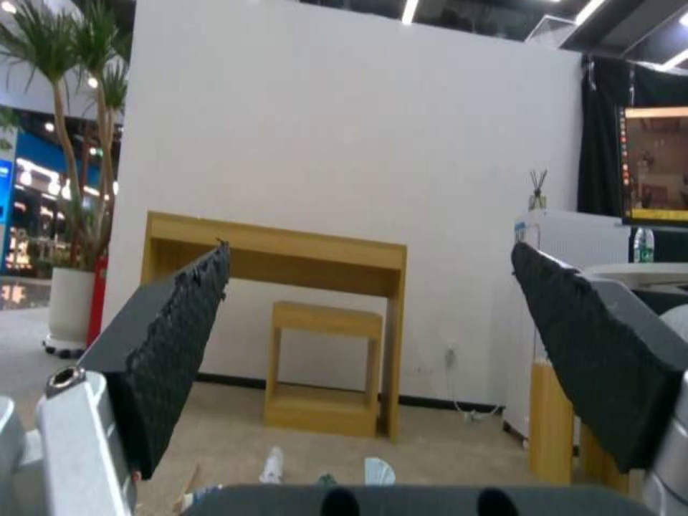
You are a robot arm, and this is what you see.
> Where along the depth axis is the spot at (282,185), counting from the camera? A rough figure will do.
235 centimeters
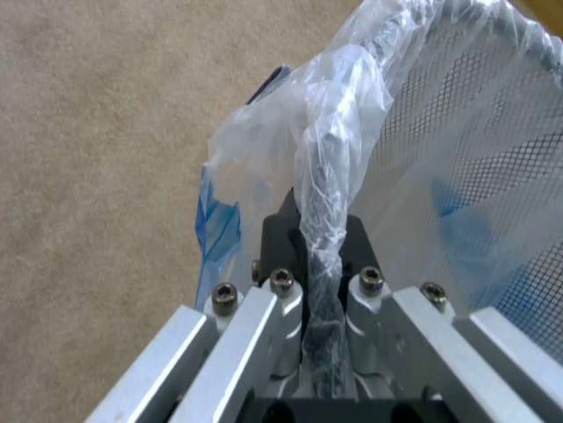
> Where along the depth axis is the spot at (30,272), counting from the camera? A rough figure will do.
36 centimeters
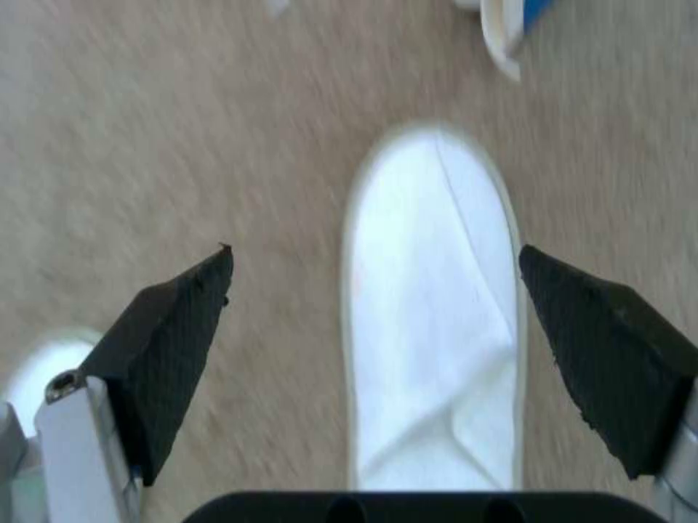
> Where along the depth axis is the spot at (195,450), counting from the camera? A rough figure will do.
20 centimeters
